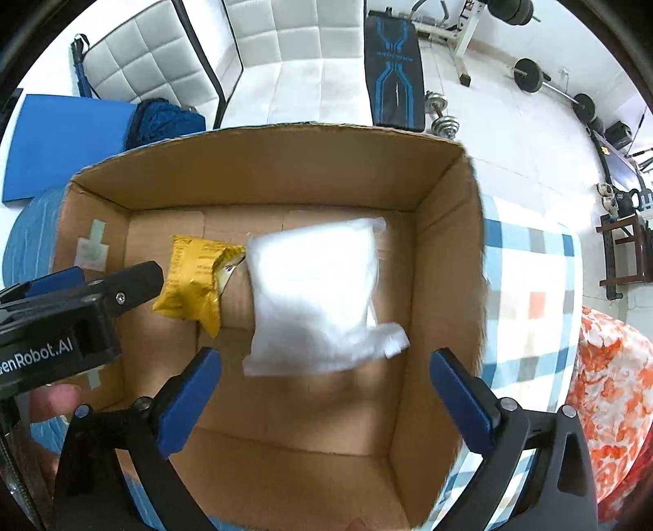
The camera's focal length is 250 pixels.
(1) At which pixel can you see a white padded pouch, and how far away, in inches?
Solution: (x=314, y=302), 6.3 inches
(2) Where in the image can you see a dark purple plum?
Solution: I don't see the dark purple plum anywhere in the frame.
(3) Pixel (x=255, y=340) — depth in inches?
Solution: 6.6 inches
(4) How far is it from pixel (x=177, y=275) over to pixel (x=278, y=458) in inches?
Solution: 7.4 inches
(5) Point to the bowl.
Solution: I'd need a view that shows the bowl, and this one doesn't.
